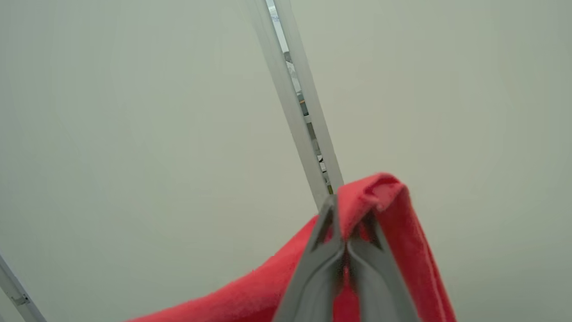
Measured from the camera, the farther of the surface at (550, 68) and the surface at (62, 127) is the surface at (62, 127).
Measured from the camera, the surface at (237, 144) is 75.6 centimetres away.
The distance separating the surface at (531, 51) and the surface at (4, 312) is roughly 154.7 centimetres.
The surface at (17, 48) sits 84.5 centimetres from the camera.
